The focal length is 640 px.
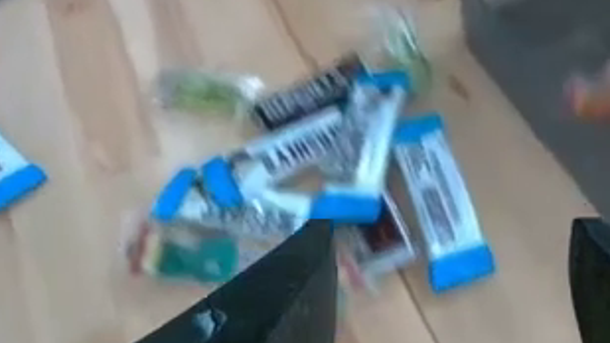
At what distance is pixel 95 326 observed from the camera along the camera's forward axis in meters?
0.339

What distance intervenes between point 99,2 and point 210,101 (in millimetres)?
132

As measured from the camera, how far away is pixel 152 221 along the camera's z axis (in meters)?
0.352

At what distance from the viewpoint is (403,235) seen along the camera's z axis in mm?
320

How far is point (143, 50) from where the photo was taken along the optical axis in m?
0.429

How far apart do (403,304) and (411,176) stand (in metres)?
0.065

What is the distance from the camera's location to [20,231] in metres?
0.375

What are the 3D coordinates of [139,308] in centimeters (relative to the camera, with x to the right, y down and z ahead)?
(-8.0, 6.8, 33.9)

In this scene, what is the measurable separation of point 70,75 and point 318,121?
6.66 inches

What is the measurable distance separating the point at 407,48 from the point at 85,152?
196mm

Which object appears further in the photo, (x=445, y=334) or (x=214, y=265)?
(x=214, y=265)

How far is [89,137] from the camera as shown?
0.400 meters

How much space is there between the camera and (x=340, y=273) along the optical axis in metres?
0.315

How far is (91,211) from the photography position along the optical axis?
0.373 metres

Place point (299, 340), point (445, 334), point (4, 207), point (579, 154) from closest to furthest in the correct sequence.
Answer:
point (299, 340)
point (445, 334)
point (579, 154)
point (4, 207)

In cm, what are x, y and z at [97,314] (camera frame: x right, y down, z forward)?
(-10.0, 7.0, 34.2)

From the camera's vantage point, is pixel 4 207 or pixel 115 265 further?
pixel 4 207

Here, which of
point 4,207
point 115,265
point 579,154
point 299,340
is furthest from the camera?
point 4,207

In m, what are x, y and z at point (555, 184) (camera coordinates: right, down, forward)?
(0.134, 0.007, 0.329)

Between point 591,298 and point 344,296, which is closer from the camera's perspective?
point 591,298

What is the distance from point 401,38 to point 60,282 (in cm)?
22.9

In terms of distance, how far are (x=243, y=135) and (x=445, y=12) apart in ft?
0.490

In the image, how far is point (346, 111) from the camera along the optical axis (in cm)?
35.7
